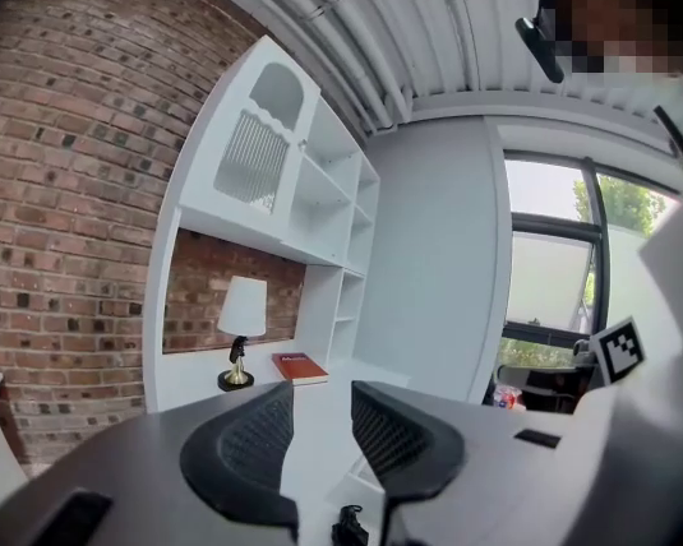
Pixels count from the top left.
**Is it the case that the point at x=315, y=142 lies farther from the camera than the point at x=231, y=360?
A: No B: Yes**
B

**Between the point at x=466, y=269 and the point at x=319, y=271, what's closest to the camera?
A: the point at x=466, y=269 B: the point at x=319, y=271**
B

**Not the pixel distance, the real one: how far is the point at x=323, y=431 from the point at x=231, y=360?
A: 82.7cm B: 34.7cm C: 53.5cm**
B

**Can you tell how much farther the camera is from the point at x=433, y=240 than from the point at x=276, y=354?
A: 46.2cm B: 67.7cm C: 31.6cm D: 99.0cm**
A

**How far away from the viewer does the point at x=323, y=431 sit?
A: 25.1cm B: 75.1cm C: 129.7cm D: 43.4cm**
D

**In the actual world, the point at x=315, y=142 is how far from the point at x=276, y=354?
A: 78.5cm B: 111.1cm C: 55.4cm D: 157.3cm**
B

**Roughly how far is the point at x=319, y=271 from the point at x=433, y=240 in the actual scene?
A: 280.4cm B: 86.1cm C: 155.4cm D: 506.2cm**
B

